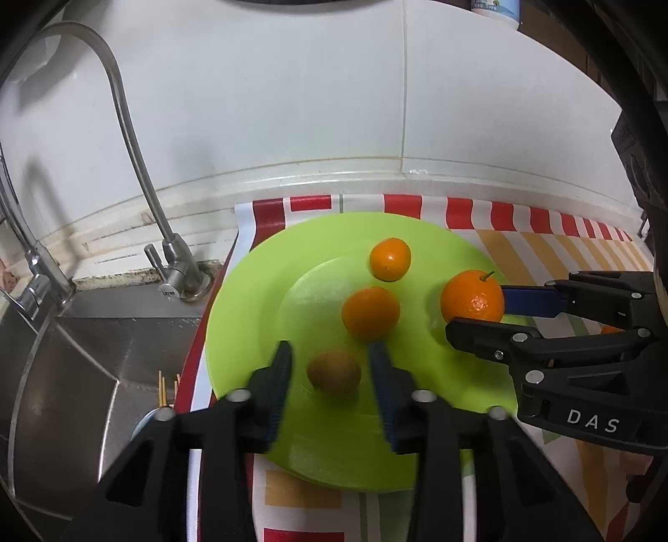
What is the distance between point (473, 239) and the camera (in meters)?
0.238

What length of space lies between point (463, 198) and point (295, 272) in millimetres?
207

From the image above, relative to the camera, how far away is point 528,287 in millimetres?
121

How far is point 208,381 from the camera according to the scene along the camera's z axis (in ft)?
0.486

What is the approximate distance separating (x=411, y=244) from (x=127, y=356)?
0.942 ft

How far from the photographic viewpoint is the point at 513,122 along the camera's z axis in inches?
7.66

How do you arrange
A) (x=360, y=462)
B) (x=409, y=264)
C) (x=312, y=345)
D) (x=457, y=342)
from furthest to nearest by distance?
(x=409, y=264), (x=312, y=345), (x=457, y=342), (x=360, y=462)

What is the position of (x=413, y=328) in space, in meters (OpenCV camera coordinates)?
(0.056, 0.030, 0.166)

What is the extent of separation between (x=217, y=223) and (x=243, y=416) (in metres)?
0.248

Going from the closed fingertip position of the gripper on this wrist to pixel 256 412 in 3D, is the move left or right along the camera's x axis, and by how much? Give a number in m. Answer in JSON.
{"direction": "left", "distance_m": 0.024}

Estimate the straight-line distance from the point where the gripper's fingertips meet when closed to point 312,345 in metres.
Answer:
0.032

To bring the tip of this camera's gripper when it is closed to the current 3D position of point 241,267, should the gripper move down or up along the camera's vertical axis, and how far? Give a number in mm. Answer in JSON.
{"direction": "up", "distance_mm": 47}

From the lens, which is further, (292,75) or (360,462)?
(292,75)

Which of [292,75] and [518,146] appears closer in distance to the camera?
[292,75]

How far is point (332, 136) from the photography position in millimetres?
223

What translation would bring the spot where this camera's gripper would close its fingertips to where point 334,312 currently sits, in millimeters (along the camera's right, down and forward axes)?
(2, -15, 47)

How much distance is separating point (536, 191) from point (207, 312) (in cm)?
40.6

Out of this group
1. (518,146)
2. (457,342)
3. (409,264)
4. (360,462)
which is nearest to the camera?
(360,462)

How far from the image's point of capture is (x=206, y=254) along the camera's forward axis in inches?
9.69

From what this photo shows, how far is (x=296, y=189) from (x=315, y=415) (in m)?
0.209

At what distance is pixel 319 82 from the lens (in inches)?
7.14

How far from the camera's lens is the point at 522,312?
0.127m

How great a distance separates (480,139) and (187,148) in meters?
0.320

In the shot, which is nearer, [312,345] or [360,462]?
[360,462]

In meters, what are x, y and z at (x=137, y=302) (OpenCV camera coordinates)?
(-0.211, 0.021, 0.222)

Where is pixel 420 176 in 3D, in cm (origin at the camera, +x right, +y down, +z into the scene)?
(9.6, -11.4, 24.7)

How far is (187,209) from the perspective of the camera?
9.98 inches
